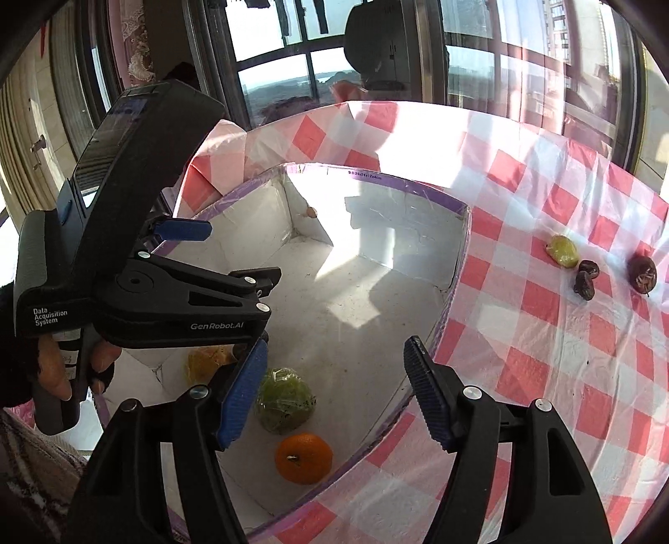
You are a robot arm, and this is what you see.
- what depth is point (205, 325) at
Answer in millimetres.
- 100 mm
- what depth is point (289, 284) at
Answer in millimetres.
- 322 mm
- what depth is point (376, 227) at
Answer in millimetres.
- 292 mm
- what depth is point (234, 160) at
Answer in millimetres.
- 266 mm
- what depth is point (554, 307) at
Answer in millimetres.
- 234 mm
